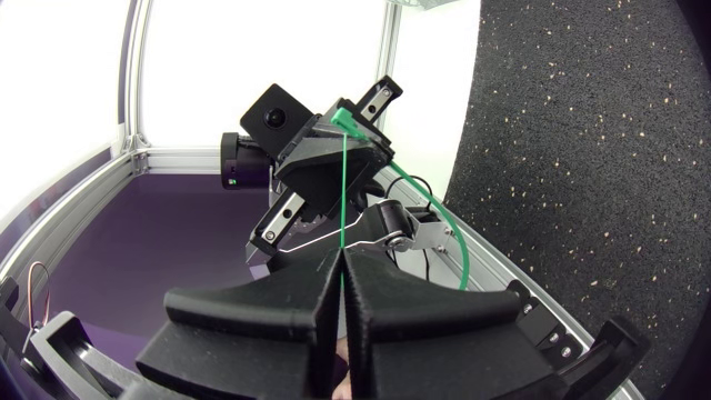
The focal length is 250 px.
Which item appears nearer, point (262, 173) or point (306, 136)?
point (306, 136)

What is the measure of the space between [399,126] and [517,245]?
44.8 centimetres

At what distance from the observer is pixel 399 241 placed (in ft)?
1.286

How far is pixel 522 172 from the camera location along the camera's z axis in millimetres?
300

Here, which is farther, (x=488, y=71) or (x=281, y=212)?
(x=488, y=71)

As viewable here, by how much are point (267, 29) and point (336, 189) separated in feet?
2.128

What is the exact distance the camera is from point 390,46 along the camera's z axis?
0.659 meters

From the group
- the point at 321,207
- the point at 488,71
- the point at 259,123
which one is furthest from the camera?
the point at 488,71

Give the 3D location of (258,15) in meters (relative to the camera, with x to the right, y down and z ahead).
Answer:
(-0.242, -0.482, 0.556)

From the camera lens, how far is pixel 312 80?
68.1cm

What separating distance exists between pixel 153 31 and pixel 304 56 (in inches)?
18.95

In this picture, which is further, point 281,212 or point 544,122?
point 544,122

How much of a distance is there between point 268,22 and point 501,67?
59.7 centimetres

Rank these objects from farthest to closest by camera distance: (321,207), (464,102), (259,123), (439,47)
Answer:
(439,47)
(464,102)
(259,123)
(321,207)

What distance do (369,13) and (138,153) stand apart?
79.3cm

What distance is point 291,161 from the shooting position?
14.7cm

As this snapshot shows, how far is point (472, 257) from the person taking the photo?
14.38 inches

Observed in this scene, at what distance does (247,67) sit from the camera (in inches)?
24.06

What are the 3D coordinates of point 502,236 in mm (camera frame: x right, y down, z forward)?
(244, 75, 333)

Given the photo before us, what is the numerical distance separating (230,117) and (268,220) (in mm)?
592

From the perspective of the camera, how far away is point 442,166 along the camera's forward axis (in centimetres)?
49.4

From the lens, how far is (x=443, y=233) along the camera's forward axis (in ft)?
1.408

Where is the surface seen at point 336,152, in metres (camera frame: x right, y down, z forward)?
(-0.004, -0.016, 0.115)
